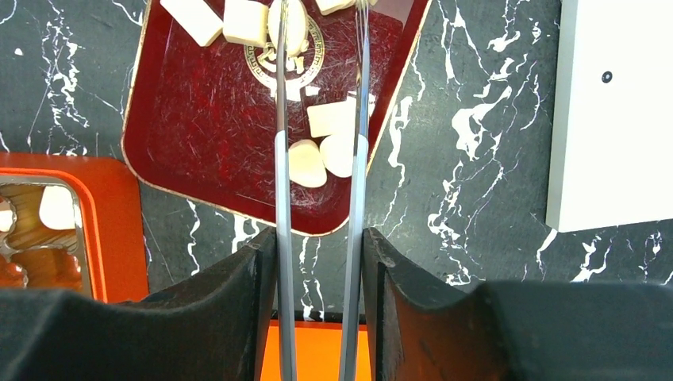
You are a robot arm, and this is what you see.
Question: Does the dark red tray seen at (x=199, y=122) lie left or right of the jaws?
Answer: left

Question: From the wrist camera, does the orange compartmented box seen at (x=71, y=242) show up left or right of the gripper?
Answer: left

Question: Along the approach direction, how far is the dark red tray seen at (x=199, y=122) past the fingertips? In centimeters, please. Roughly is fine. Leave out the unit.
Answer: 12

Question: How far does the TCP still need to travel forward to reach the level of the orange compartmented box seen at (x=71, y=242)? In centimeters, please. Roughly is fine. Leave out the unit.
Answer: 4

